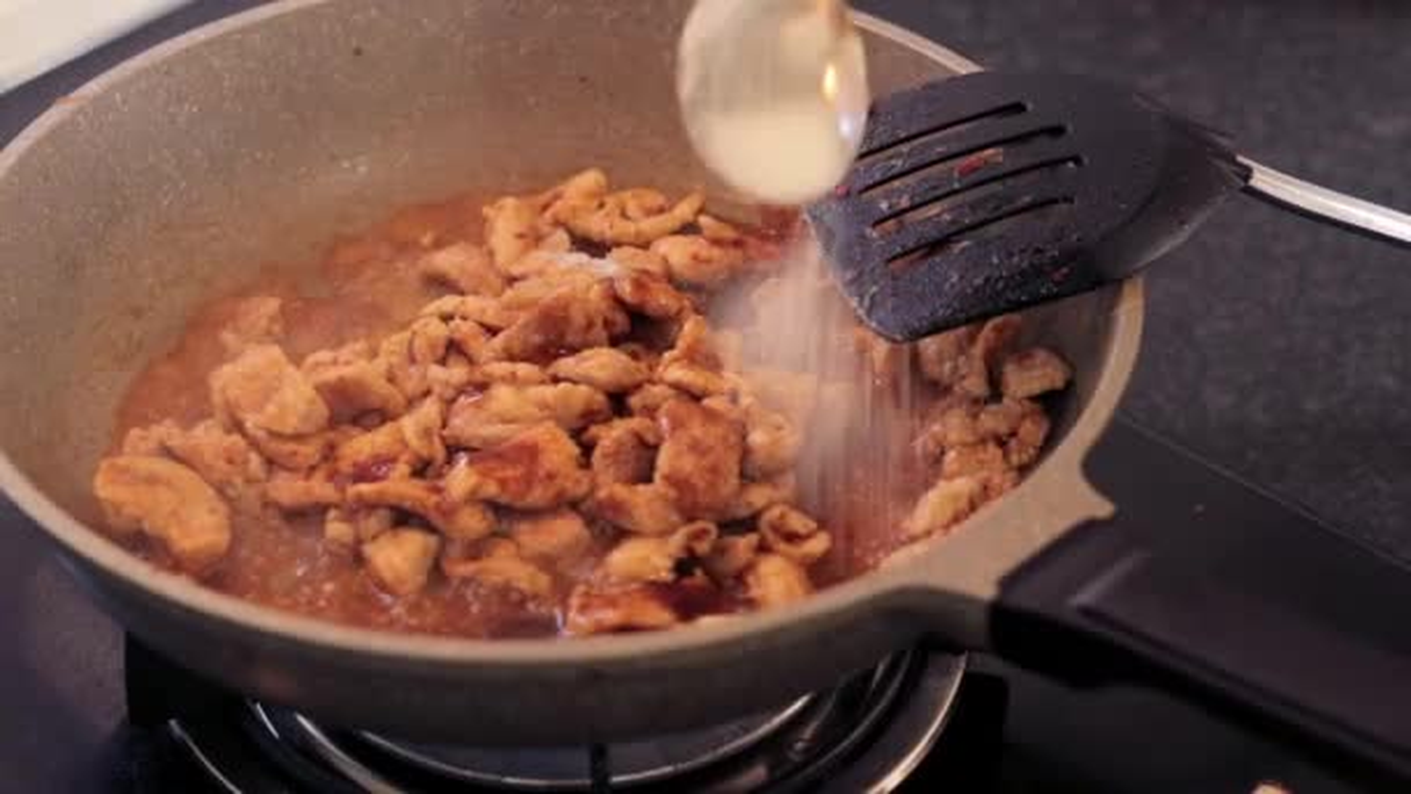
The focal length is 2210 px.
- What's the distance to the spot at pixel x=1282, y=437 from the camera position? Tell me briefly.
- 25.7 in from the camera.
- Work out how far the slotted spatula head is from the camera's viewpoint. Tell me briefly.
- The depth is 20.9 in.
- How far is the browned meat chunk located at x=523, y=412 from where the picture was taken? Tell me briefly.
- The depth is 21.1 in.
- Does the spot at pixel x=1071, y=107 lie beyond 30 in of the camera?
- no
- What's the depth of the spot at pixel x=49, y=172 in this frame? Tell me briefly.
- The spot at pixel x=49, y=172 sits about 22.2 in away.
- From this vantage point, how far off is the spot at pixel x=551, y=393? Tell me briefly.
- Close to 21.1 in.
